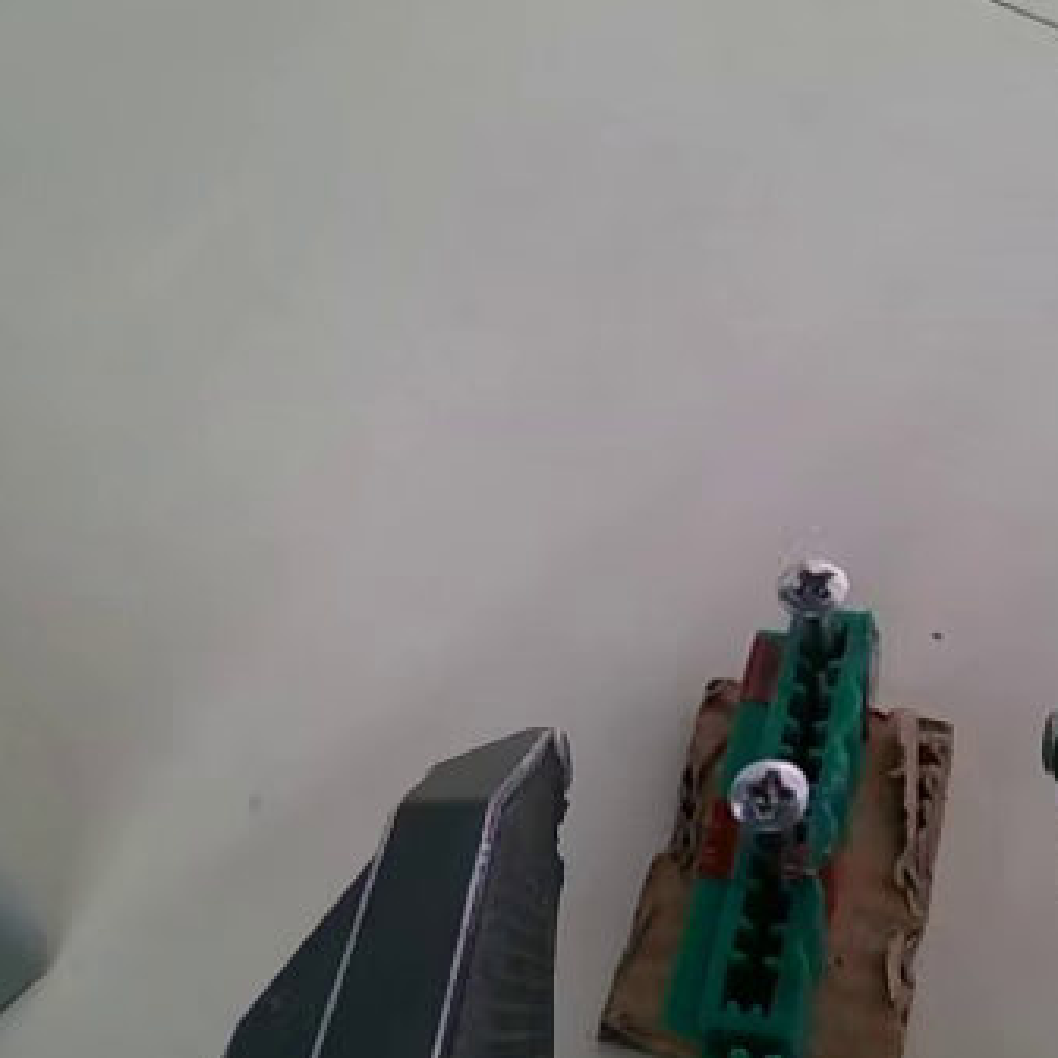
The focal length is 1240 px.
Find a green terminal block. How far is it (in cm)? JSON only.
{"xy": [750, 961], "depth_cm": 10.7}
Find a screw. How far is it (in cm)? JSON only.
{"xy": [773, 791], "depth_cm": 10.9}
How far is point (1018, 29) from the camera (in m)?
0.199
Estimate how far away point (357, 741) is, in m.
0.139
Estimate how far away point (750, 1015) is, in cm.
10.5
